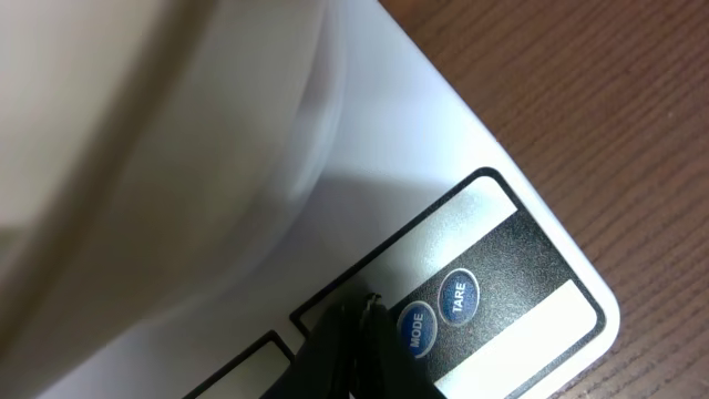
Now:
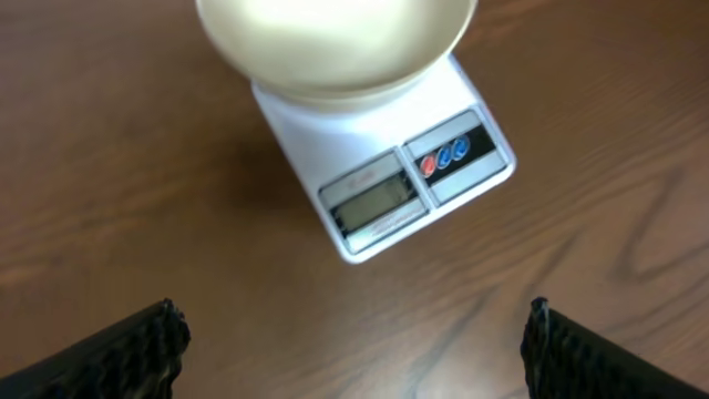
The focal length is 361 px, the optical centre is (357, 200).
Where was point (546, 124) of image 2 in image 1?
[701, 151]
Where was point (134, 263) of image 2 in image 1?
out of view
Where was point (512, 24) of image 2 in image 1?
out of view
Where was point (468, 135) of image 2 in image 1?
[485, 248]
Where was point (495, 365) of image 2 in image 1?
out of view
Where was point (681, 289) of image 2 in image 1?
out of view
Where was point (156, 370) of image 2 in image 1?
on the gripper
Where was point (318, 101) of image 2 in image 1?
out of view
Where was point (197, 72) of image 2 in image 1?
out of view
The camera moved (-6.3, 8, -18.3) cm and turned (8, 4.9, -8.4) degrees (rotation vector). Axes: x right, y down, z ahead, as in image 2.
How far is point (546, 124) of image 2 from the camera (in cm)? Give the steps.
In image 1: (701, 151)
Lens distortion: small
Without the rotation = (701, 151) rotated by (-8, -4.9, 8.4) degrees = (646, 248)
Disparity in y = 248 − 124 = 124 px
Pixels from centre = 248 − 200 = 48 px
Depth = (focal length × move down − pixels from centre × move ahead) / disparity = (361 × 8 − 48 × (-18.3)) / 124 = (2888 − (-878.4)) / 124 = 3766.4 / 124 = 30.4 cm
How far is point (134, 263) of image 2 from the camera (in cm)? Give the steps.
In image 1: out of view, so can't triangulate
Depth by eye ≈ 26.9 cm
